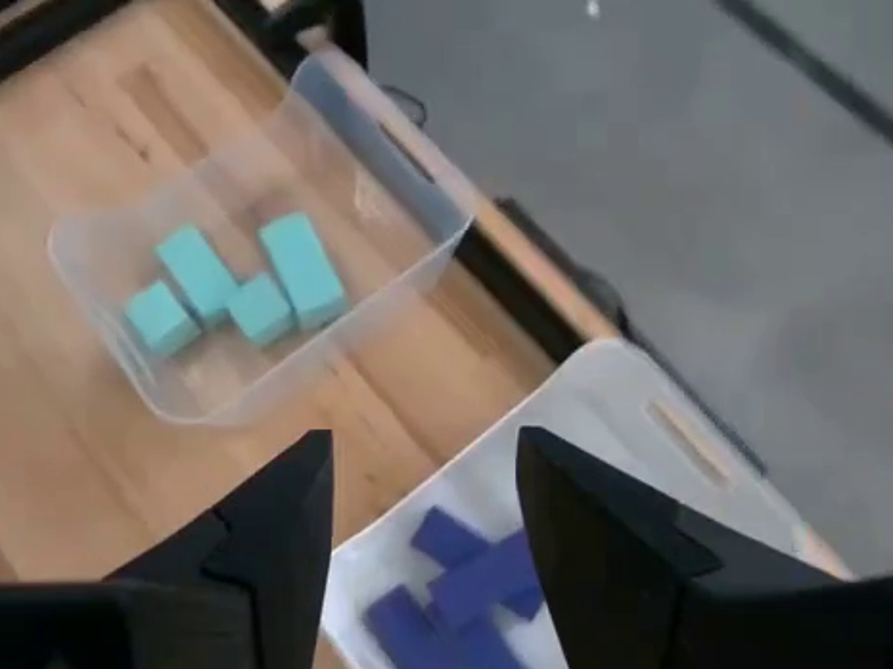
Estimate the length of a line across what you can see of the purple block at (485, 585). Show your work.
Actual size: about 2.4 cm
Opposite edges: (472, 559), (494, 602)
Size in pixels = sqrt((494 - 472)^2 + (602 - 559)^2) = 48 px
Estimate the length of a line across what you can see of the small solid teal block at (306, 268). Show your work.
Actual size: about 2.9 cm
Opposite edges: (283, 279), (328, 259)
Size in pixels = sqrt((328 - 283)^2 + (279 - 259)^2) = 49 px
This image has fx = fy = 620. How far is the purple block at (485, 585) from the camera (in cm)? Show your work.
Distance = focal length * actual size / size in pixels = 620 * 2.4 / 48 = 31.0 cm
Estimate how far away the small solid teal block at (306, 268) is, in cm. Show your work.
Distance = focal length * actual size / size in pixels = 620 * 2.9 / 49 = 36.7 cm
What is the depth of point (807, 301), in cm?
128.4
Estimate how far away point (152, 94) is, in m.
0.43
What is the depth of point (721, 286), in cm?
128.9
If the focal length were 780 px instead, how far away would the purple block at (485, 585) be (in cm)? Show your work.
Distance = focal length * actual size / size in pixels = 780 * 2.4 / 48 = 39.0 cm
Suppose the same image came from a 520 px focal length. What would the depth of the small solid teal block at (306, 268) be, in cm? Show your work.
Distance = focal length * actual size / size in pixels = 520 * 2.9 / 49 = 30.8 cm
